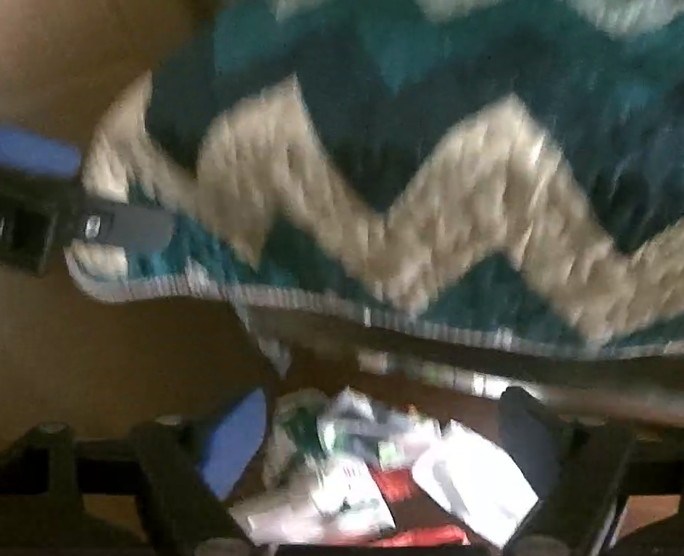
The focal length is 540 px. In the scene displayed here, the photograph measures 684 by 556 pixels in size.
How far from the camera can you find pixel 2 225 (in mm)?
144

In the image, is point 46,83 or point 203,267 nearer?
point 203,267

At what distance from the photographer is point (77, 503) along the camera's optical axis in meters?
0.065

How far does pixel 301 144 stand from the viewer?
30.3 centimetres

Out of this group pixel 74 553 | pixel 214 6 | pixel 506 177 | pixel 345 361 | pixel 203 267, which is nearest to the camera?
pixel 74 553

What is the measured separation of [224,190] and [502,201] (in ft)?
0.600

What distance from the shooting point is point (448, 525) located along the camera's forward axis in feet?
1.578

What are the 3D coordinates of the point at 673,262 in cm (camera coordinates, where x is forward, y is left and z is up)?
(25.2, -17.9, 0.8)

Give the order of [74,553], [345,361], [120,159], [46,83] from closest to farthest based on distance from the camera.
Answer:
1. [74,553]
2. [120,159]
3. [345,361]
4. [46,83]

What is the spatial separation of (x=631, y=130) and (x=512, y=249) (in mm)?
95

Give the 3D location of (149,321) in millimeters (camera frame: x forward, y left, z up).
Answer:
(747, 281, -63)

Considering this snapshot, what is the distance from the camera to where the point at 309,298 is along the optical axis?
0.434 m

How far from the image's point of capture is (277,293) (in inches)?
17.83

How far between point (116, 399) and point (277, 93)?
1.710 feet

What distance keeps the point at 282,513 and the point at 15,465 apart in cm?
43.8

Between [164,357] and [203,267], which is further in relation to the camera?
[164,357]

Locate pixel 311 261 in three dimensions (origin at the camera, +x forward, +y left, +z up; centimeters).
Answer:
(37.9, 2.1, 1.2)

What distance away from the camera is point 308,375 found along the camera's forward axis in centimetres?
61.9

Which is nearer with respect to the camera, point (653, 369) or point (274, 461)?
point (653, 369)

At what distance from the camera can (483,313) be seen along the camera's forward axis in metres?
0.350

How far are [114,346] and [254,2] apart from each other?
517mm

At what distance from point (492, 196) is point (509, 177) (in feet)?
0.048

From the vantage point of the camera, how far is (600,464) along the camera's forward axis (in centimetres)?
7.3
